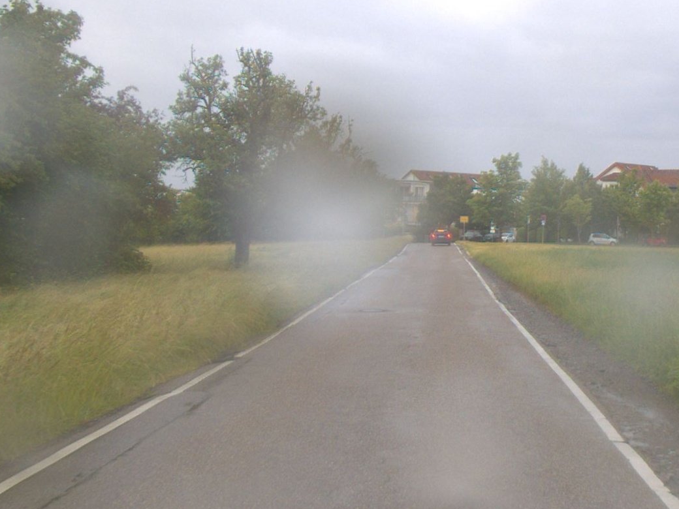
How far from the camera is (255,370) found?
1262 cm

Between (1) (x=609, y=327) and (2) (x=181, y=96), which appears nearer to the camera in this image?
(1) (x=609, y=327)

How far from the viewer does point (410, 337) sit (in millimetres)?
16287

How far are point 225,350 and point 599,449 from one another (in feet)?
29.8

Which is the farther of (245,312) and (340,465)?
(245,312)

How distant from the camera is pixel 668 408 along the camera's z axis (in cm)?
1004

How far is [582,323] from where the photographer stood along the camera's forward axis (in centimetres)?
1794

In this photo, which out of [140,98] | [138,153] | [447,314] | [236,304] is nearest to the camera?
[236,304]

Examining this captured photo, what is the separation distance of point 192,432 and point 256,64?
114 ft

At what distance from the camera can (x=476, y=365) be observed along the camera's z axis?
1265 centimetres

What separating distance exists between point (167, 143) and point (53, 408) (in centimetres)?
3192

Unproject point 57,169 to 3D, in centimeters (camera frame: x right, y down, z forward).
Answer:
(-749, -218, 2928)

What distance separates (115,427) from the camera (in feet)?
30.0

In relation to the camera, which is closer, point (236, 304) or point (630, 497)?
point (630, 497)

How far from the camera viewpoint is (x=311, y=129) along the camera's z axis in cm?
3923

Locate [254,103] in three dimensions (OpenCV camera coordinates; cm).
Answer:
(-316, -541, 4010)

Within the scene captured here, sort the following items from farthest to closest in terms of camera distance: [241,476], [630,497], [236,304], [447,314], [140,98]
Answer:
1. [140,98]
2. [447,314]
3. [236,304]
4. [241,476]
5. [630,497]

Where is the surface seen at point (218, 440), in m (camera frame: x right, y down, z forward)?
(-0.93, 1.37, 8.40)

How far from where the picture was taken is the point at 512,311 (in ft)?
70.7

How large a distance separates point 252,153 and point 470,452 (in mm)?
35154

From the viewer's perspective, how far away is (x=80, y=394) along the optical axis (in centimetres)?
1010

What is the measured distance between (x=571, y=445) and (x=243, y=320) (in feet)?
28.7

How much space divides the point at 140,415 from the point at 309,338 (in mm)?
6822
